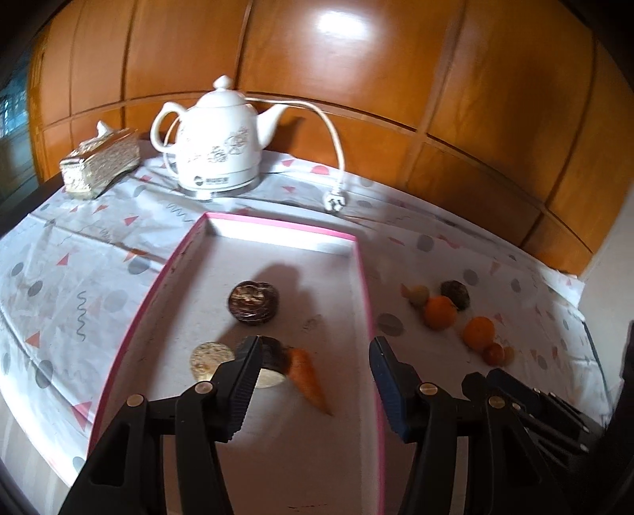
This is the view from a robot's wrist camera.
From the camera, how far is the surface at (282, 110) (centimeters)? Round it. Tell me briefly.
The camera sees the surface at (282, 110) at a depth of 32 cm.
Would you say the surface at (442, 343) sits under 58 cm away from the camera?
Yes.
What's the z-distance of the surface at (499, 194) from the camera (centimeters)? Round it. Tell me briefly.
Measured from the camera, the surface at (499, 194) is 41 cm away.
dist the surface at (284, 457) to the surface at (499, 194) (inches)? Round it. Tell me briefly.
The straight-line distance between the surface at (284, 457) and the surface at (499, 194) is 24 in.
